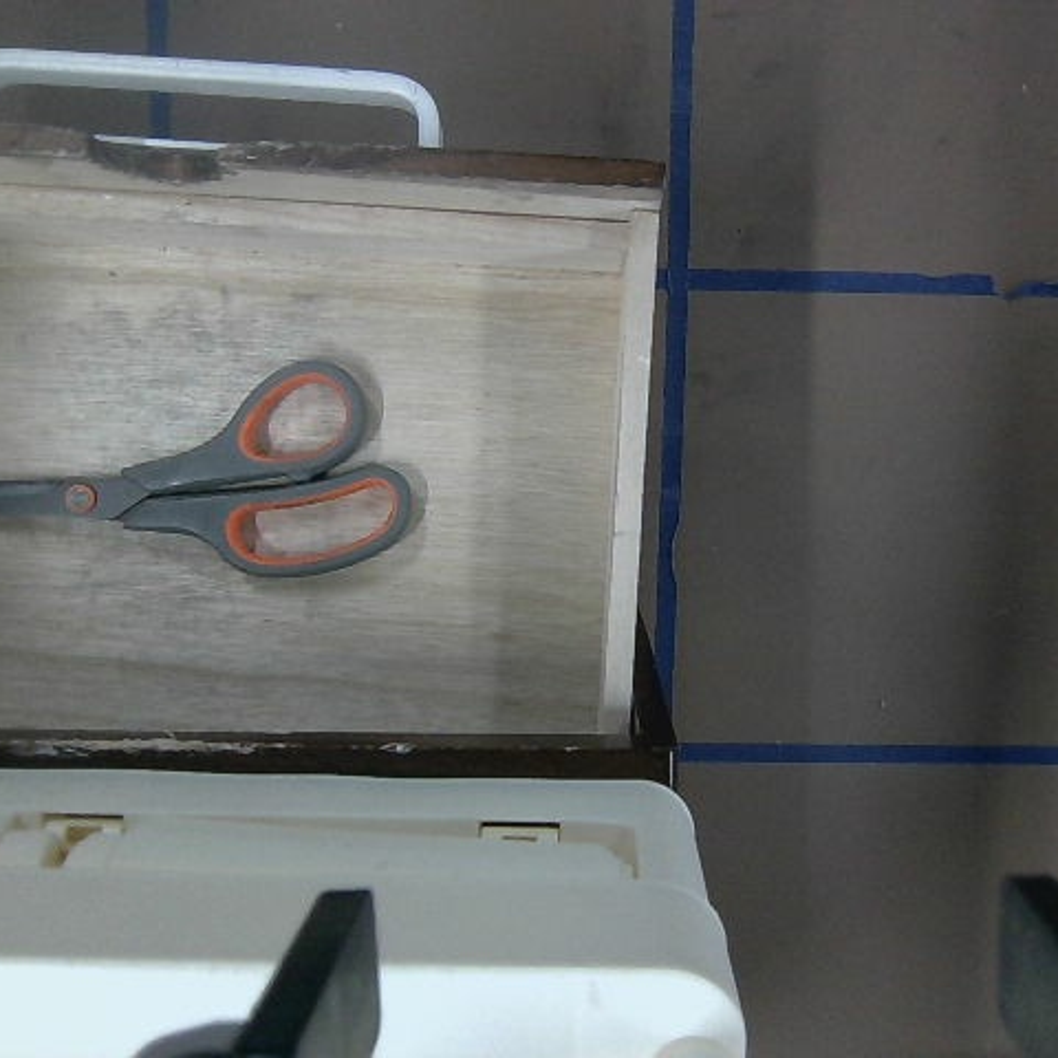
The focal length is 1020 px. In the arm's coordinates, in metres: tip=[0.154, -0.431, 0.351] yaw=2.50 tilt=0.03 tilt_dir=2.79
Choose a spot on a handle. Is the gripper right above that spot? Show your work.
Handle: at (239, 457)
Going straight down, the gripper lands at: (629, 649)
Error right in the image ≈ -0.140 m
Error up in the image ≈ 0.069 m
Image right, in the arm's axes = (cos(yaw), sin(yaw)) = (cos(2.50), sin(2.50)) = (-0.801, 0.598)
Image up, in the arm's axes = (-sin(yaw), cos(yaw)) = (-0.598, -0.801)
Move = error right × image right + error up × image up = -0.140 × (-0.801, 0.598) + 0.069 × (-0.598, -0.801) = (0.071, -0.139) m
Goal = tip + move = (0.154, -0.431) + (0.071, -0.139) = (0.225, -0.570) m
Distance to move = √(0.071² + (-0.139)²) = 0.156 m
Lined up (within 0.02 m)? 0.156 ≥ 0.02, so no
